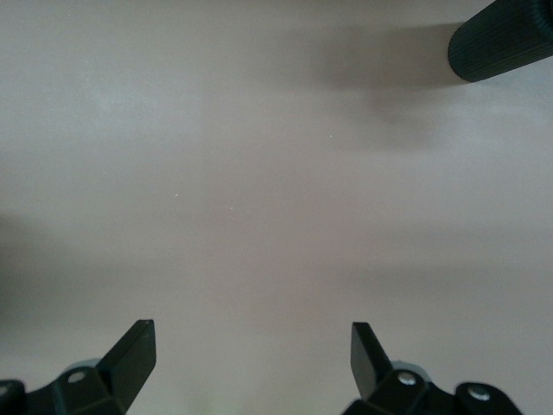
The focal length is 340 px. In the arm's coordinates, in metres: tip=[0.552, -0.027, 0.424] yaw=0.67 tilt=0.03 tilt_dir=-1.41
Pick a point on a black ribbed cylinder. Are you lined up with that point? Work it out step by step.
Black ribbed cylinder: pixel (510, 35)
Going straight down, the gripper lands at: (273, 208)
Offset right in the image ≈ 0.282 m
Offset up in the image ≈ 0.224 m
Image right, in the arm's axes = (cos(yaw), sin(yaw)) = (cos(0.67), sin(0.67)) = (0.784, 0.621)
Image up, in the arm's axes = (-sin(yaw), cos(yaw)) = (-0.621, 0.784)
Move = offset right × image right + offset up × image up = 0.282 × (0.784, 0.621) + 0.224 × (-0.621, 0.784) = (0.082, 0.351) m
New position = tip + move = (0.552, -0.027) + (0.082, 0.351) = (0.634, 0.324) m
Distance to move = √(0.082² + 0.351²) = 0.360 m
Lined up (within 0.02 m)? 0.360 ≥ 0.02, so no
